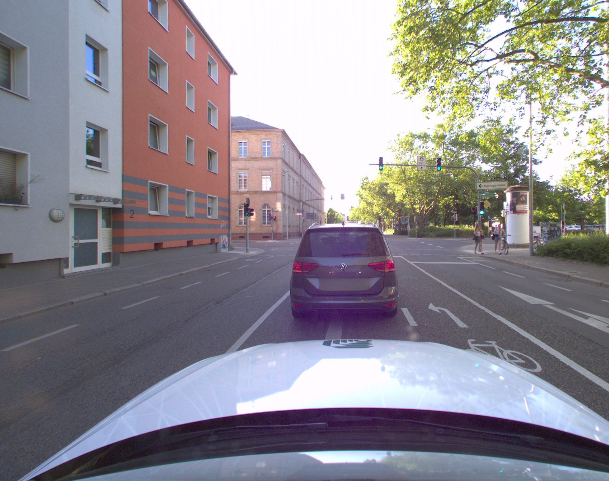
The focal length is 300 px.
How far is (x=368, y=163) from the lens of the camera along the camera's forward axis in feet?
62.1

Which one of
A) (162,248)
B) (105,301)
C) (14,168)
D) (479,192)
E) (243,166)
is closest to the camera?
(105,301)

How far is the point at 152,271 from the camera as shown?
1157 centimetres

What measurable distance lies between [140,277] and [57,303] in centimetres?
317

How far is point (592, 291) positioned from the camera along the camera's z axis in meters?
6.62

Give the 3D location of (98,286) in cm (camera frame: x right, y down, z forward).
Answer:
(-547, 120, 899)

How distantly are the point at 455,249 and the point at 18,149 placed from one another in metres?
20.9

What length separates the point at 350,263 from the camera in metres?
4.44

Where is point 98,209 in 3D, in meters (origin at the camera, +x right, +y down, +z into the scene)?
(-7.03, -1.10, 11.40)

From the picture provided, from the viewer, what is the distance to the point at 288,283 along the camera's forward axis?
8.51 m

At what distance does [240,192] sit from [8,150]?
30.4m

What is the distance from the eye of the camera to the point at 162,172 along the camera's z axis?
14.1m

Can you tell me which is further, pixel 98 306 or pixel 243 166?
pixel 243 166

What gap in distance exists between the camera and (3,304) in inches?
273

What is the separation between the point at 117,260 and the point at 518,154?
1671 inches

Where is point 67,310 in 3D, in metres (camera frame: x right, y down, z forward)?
(-4.55, 1.33, 6.59)

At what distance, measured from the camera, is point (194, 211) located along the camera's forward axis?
1678 cm

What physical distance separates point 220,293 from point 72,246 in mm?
5857

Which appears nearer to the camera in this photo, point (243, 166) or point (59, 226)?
point (59, 226)

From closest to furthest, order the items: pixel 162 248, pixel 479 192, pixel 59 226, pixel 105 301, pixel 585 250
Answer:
1. pixel 105 301
2. pixel 59 226
3. pixel 585 250
4. pixel 162 248
5. pixel 479 192

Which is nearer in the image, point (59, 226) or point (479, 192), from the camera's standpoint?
point (59, 226)

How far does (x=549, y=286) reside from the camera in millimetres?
7199

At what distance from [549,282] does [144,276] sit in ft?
40.7
